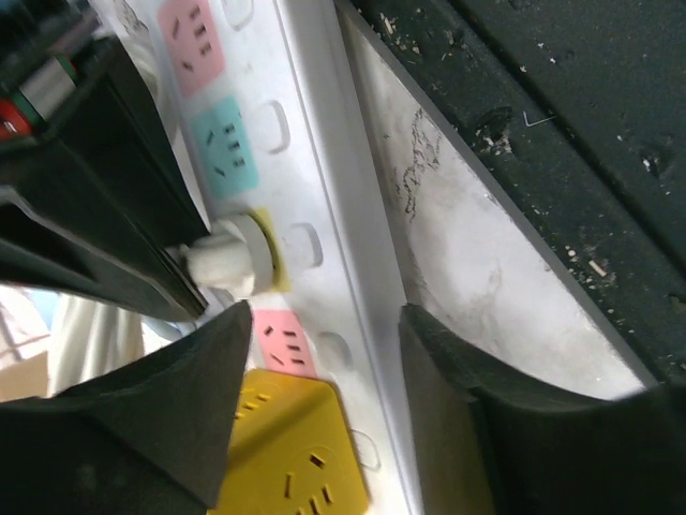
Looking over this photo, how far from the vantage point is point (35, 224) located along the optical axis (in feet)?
0.400

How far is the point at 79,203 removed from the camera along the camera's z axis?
11.0 cm

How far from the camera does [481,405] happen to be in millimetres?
67

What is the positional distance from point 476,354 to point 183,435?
0.216 ft

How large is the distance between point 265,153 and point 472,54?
85mm

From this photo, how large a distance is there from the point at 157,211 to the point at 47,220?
0.186 feet

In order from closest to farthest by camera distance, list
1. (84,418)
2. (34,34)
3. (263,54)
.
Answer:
(84,418) → (34,34) → (263,54)

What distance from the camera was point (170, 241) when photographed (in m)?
0.169

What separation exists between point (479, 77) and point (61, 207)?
14.4cm

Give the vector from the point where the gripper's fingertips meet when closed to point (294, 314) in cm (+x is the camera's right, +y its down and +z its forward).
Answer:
(-1.4, 0.2, 1.9)

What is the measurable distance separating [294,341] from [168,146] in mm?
89

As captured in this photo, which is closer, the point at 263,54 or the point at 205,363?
the point at 205,363

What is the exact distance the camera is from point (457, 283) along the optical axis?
0.167 meters

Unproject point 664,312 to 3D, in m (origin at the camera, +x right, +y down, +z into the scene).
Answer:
(0.113, 0.018, 0.147)

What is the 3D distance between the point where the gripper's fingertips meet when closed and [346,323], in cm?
0.9

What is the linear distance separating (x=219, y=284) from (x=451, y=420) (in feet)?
0.342

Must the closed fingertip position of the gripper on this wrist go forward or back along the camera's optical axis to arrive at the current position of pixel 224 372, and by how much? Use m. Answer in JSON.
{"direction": "back", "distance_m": 0.034}

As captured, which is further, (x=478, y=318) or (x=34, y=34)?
(x=478, y=318)

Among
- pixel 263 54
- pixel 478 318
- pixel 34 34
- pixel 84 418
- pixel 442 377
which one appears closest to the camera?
pixel 84 418

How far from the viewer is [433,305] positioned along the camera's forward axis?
0.175 metres

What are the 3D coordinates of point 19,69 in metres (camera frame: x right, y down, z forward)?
(-0.079, -0.047, 0.101)

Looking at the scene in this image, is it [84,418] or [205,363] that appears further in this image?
[205,363]

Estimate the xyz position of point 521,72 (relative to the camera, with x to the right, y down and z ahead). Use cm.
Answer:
(5.8, -6.3, 13.7)

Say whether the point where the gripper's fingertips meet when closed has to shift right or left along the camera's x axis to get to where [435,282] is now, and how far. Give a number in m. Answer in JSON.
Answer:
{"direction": "right", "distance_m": 0.043}

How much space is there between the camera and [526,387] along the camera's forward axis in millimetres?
77

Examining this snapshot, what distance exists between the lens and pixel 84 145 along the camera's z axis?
140mm

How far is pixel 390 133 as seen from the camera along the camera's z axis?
0.534ft
